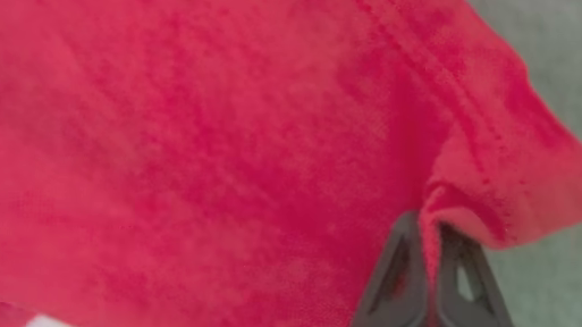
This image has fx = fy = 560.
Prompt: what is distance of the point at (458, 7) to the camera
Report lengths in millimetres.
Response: Estimated at 125 millimetres.

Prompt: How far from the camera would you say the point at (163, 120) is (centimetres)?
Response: I'd estimate 15 centimetres.

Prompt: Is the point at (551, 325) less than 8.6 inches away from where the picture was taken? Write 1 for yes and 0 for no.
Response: 1

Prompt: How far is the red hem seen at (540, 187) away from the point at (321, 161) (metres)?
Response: 0.05 metres or so.

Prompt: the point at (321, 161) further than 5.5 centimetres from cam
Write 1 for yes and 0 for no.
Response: 1

